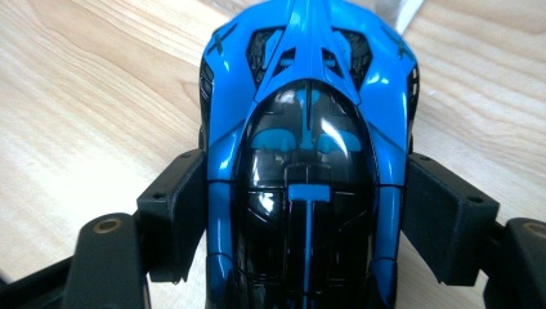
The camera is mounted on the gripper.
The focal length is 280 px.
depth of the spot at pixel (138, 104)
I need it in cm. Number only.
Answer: 15.2
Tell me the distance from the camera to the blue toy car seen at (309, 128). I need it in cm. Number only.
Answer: 7.4
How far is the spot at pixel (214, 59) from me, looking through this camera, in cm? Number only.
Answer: 7.3
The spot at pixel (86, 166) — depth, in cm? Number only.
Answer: 14.5
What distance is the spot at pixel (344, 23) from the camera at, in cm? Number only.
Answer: 7.6
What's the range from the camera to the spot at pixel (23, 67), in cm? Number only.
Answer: 16.4
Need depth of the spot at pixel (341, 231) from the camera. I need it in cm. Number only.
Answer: 7.3
